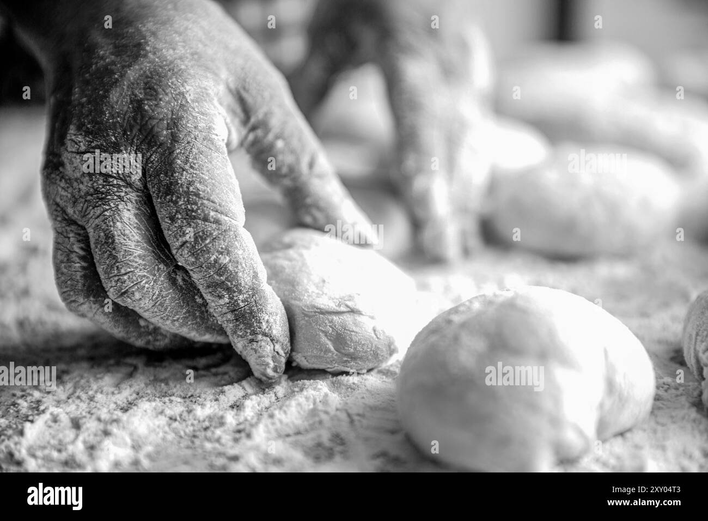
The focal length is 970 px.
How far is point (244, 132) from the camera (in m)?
0.373
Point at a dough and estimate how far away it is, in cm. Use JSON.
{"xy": [522, 414], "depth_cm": 30.2}
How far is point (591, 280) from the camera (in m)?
0.445
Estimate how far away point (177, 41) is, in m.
0.358
